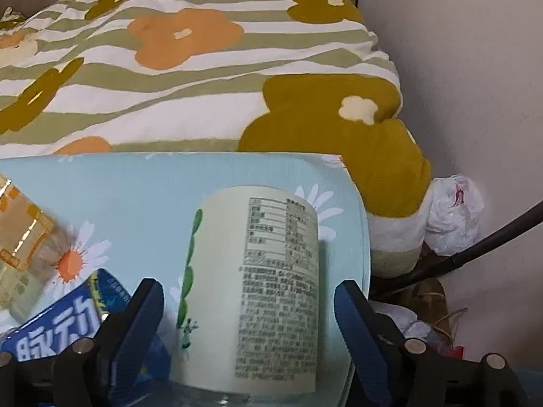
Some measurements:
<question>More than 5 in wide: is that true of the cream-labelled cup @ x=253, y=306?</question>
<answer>No.</answer>
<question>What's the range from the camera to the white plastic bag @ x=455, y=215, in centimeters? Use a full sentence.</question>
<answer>The estimated depth of the white plastic bag @ x=455, y=215 from the camera is 45.4 cm.</answer>
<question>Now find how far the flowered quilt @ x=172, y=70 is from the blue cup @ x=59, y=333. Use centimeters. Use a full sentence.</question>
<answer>Taking depth into account, the blue cup @ x=59, y=333 and the flowered quilt @ x=172, y=70 are 58.2 cm apart.</answer>
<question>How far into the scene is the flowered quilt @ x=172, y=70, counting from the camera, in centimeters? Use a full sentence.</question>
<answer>In camera coordinates, the flowered quilt @ x=172, y=70 has a depth of 56.7 cm.</answer>
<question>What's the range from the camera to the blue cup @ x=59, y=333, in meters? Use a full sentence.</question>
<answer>Seen from the camera, the blue cup @ x=59, y=333 lies at a depth of 0.097 m.</answer>
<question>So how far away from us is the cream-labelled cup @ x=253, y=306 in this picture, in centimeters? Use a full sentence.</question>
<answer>Along the camera's viewing axis, the cream-labelled cup @ x=253, y=306 is 10.2 cm out.</answer>
